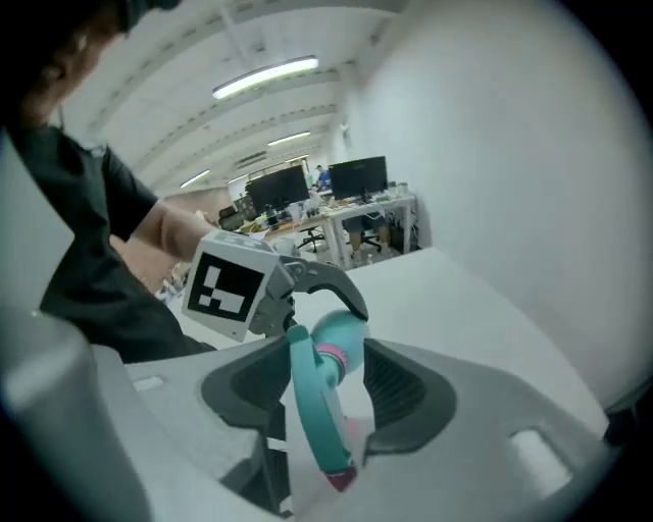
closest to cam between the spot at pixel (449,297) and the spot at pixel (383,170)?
Closer: the spot at pixel (449,297)
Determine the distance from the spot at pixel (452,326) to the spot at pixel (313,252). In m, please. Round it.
Just about 2.3 m.
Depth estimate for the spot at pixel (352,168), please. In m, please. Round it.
Its depth is about 1.4 m.
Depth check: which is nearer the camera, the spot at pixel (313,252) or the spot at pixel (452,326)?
The spot at pixel (452,326) is closer to the camera.
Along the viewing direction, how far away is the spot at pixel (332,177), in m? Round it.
The spot at pixel (332,177) sits about 1.4 m away.
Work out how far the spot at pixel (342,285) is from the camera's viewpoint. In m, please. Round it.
The spot at pixel (342,285) sits about 0.2 m away.
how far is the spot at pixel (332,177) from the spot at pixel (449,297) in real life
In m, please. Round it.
Just about 1.4 m.
